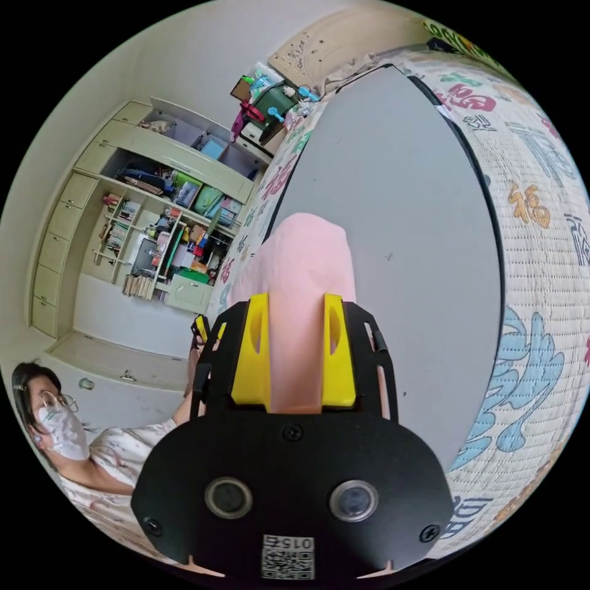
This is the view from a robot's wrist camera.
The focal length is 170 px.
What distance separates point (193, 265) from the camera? It's about 257cm away.
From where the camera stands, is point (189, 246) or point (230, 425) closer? I'd say point (230, 425).
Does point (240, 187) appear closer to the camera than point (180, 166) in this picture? No
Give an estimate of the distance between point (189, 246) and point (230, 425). 309cm
